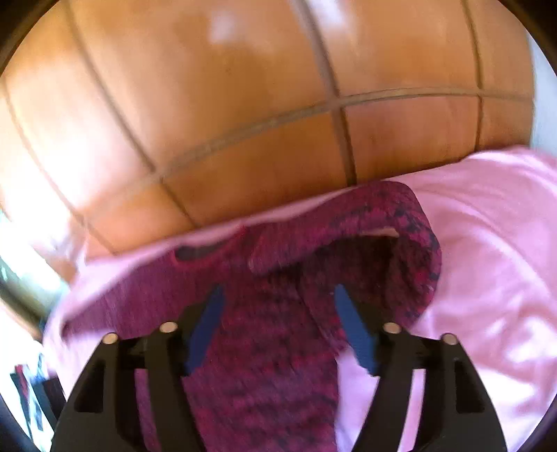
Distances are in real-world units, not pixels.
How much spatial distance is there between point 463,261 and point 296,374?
24.2cm

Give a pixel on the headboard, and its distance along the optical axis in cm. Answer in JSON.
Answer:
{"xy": [244, 104], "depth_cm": 28.7}

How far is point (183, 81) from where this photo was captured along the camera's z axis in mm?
231

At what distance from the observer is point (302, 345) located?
0.207 m

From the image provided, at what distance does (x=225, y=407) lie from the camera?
0.619 feet

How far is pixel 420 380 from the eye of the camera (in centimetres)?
15.0

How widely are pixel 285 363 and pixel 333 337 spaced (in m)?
0.057

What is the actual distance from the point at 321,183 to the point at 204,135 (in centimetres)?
25.2

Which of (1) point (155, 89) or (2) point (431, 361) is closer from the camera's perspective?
(2) point (431, 361)

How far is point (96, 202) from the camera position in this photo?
0.392 metres

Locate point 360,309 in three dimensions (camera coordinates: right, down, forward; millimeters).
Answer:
(35, 31, 85)

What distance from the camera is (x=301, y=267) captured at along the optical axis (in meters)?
0.265

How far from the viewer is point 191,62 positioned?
21.0 cm

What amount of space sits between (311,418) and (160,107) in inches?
18.02

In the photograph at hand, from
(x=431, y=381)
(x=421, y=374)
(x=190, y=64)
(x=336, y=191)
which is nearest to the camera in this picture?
(x=431, y=381)

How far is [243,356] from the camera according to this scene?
8.66 inches

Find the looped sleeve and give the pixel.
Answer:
(400, 216)

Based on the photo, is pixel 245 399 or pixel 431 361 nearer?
pixel 431 361

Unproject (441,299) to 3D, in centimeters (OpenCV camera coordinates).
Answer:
(18.6, 7.0, 18.8)
